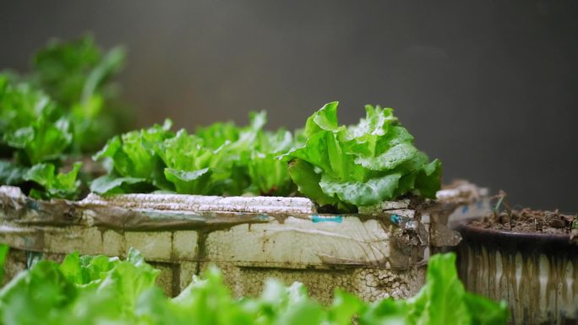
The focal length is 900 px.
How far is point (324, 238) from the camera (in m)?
1.145
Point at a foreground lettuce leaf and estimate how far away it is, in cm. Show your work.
Location: (361, 159)
Edges: (285, 154), (440, 170)
Span in the image = √((440 − 285)² + (170 − 154)²) = 156 px
Actual span ≈ 20.0 cm
Depth = focal length × actual span ÷ span in the image = 900 × 20.0 ÷ 156 = 115.4 cm
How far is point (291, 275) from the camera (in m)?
1.166
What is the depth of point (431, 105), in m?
1.692
